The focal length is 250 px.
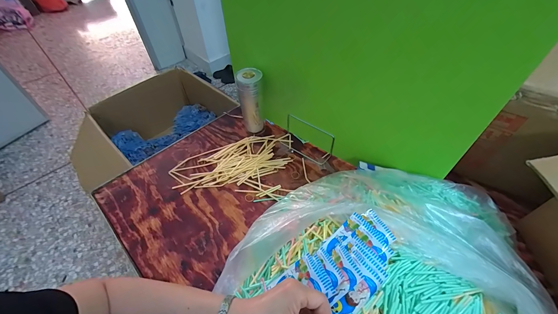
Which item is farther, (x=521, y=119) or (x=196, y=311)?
(x=521, y=119)

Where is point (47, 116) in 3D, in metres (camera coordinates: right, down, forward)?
(-1.861, -0.321, 2.034)

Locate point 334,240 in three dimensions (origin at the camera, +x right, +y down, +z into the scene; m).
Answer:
(0.097, 0.145, 0.440)

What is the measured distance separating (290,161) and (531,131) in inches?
19.96

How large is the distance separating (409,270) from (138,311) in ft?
1.314

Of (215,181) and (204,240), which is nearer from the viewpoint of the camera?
(204,240)

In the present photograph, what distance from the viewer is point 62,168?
5.225 ft

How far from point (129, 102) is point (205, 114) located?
320 millimetres

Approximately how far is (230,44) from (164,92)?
64.9cm

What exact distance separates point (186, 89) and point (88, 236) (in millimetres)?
888

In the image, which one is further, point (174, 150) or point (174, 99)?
point (174, 99)

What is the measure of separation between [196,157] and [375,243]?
51.4cm

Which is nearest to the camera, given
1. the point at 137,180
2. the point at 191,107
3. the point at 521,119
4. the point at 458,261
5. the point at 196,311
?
the point at 196,311

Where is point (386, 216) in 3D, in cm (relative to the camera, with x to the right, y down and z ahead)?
(19.2, 10.5, 45.0)

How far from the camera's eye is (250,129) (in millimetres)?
773

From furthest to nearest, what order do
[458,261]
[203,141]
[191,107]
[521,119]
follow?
[191,107], [203,141], [521,119], [458,261]

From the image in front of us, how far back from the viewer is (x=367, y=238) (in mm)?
420

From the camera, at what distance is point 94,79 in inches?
92.26

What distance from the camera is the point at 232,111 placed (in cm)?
84.6

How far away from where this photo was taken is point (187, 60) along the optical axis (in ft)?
7.459

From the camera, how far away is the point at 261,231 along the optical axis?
467 millimetres

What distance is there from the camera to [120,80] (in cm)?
240.7

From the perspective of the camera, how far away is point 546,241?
1.652 feet
